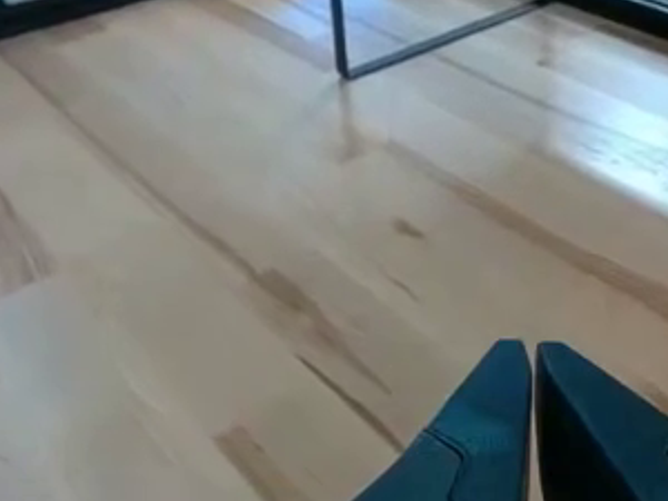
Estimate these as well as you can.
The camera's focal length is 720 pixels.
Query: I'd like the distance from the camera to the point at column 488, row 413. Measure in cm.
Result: Approx. 7.8 centimeters
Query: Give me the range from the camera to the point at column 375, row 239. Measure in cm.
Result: Approx. 34.5 centimeters
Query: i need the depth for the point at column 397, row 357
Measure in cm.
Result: Approx. 28.5 centimeters
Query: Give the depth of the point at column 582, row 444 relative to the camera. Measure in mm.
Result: Approx. 74 millimeters
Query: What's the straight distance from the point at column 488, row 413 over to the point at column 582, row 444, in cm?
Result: Approx. 1.1 centimeters
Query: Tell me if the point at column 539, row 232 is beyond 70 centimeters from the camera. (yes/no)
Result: No
